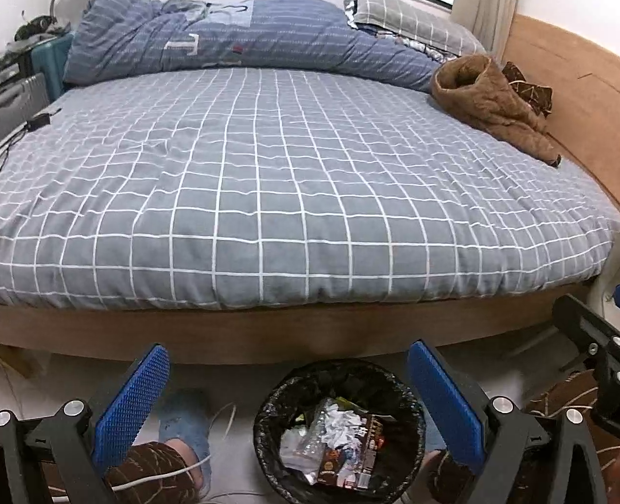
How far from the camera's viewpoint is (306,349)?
450 mm

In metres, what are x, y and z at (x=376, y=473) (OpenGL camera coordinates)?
(0.128, -0.391, -0.418)

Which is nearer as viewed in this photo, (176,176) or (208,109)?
(176,176)

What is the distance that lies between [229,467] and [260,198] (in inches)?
22.92

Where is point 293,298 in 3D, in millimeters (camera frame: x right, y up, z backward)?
(-17, -49, -313)

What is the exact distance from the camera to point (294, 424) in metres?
0.535

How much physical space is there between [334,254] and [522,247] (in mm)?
314

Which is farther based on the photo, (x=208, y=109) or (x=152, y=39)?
(x=152, y=39)

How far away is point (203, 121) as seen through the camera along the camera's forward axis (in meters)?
0.496

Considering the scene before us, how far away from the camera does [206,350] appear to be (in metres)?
0.415

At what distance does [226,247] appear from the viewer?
0.297 m

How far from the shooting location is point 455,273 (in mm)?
349

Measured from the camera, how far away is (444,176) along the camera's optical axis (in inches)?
18.32

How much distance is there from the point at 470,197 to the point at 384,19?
3.131 ft

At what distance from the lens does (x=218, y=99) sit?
0.620m

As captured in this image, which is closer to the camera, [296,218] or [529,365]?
[296,218]

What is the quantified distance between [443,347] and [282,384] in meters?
0.579

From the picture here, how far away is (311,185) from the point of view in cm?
37.9

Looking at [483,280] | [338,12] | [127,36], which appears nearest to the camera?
[483,280]

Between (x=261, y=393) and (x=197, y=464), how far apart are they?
0.251 meters

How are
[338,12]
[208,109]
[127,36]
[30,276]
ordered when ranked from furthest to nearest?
[338,12] > [127,36] > [208,109] > [30,276]

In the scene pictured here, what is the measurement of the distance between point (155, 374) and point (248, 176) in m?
0.319

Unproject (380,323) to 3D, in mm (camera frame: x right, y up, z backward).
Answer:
(103, -103, -419)
